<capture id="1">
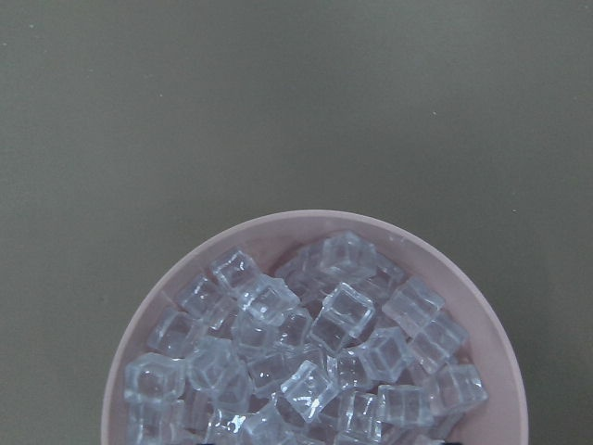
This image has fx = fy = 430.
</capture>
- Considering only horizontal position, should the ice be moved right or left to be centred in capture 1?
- right
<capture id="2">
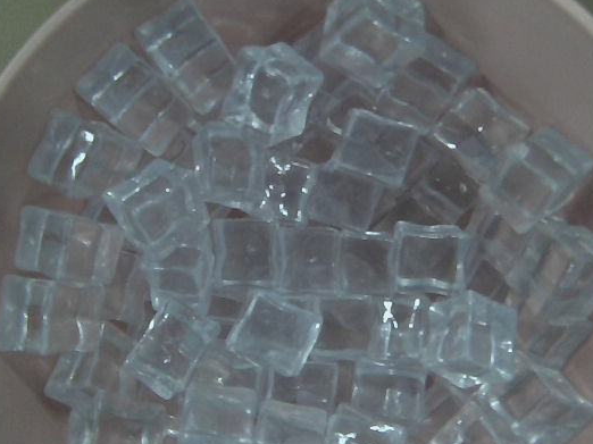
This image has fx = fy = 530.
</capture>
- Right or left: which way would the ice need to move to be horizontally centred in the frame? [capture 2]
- right
